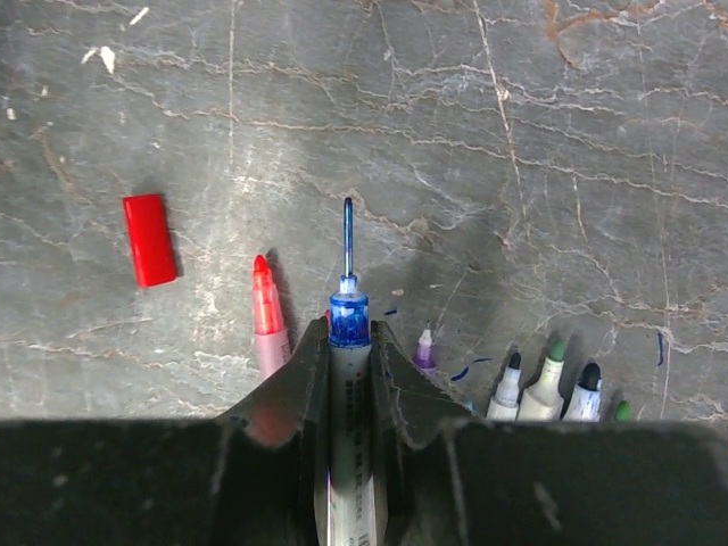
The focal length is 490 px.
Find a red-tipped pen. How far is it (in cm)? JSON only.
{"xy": [267, 309], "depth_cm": 16.5}
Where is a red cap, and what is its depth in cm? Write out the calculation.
Position in the image: (149, 239)
Endpoints: (141, 195), (160, 285)
Size in the image = √((160 - 141)² + (285 - 195)²) = 92 px
True size ≈ 3.1 cm
Distance from the camera = focal length · true size / size in the image = 490 · 3.1 / 92 = 16.5 cm
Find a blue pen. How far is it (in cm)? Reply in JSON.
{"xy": [347, 316], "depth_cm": 11.7}
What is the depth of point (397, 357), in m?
0.11
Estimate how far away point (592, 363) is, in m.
0.15
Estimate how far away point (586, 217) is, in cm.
15.0
